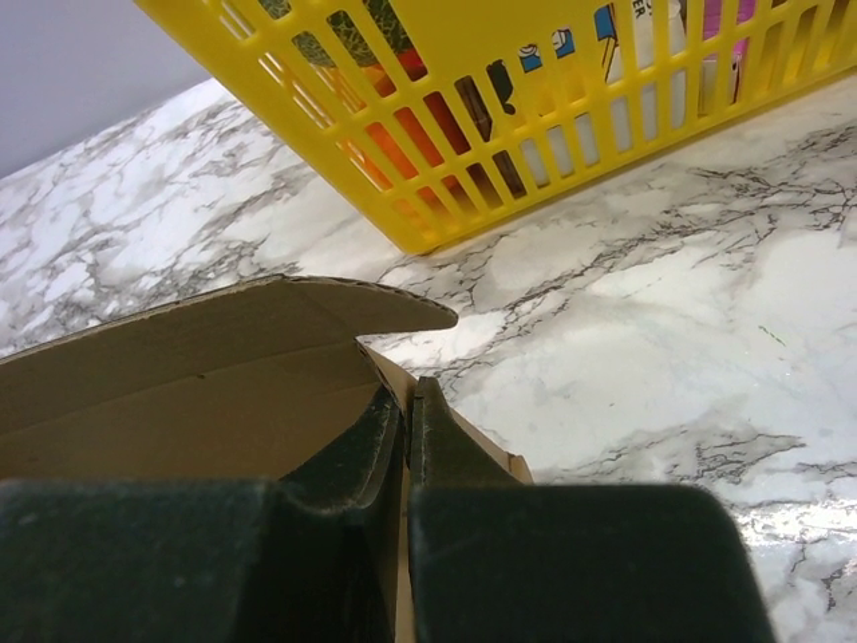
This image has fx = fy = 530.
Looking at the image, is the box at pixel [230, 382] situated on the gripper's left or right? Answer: left
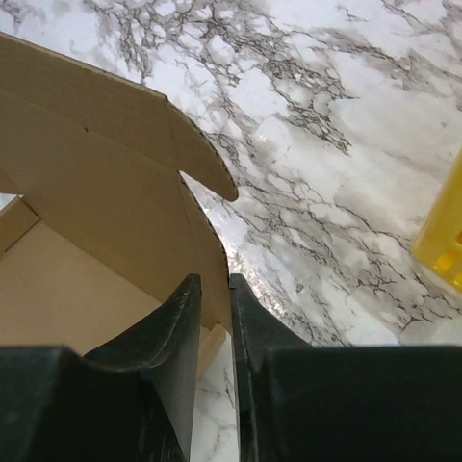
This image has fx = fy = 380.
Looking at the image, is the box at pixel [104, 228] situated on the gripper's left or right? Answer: left
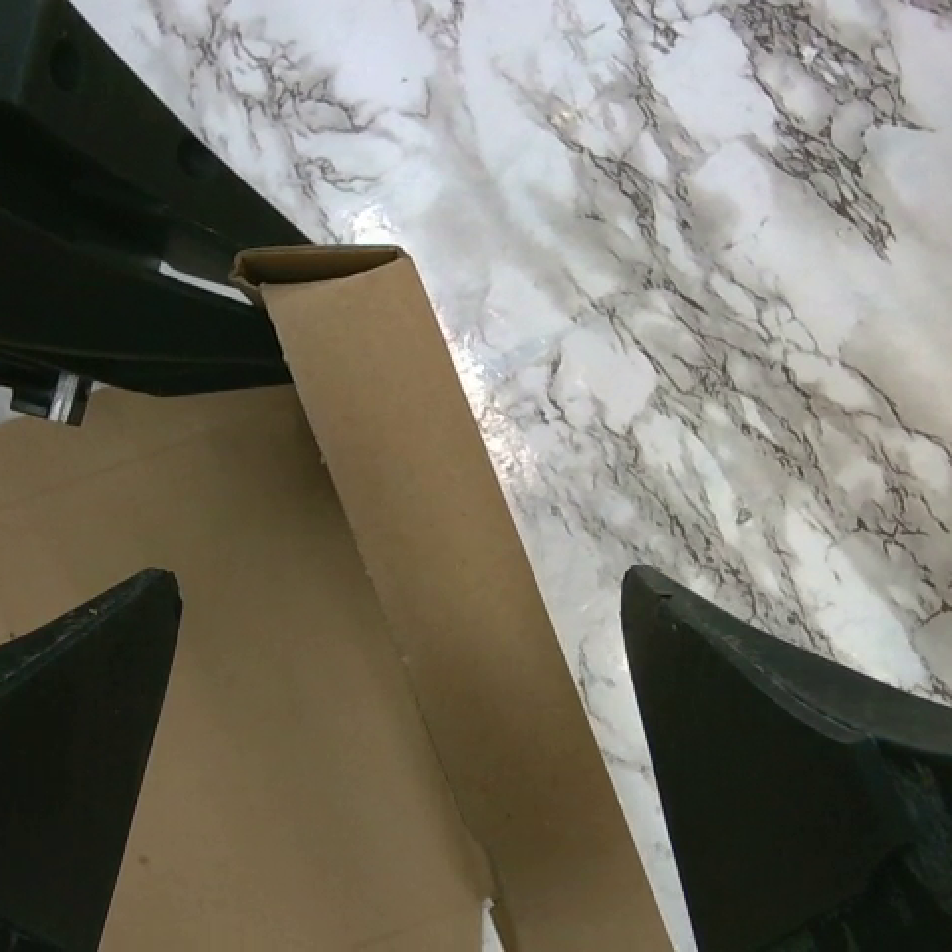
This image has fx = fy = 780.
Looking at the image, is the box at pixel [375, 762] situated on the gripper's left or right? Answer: left
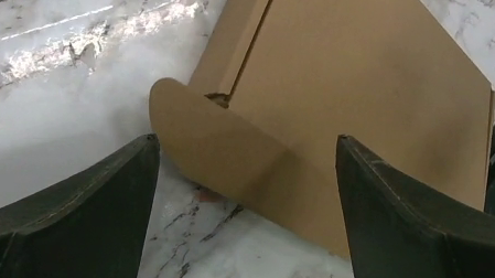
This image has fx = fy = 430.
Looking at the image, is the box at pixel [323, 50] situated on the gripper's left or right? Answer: right
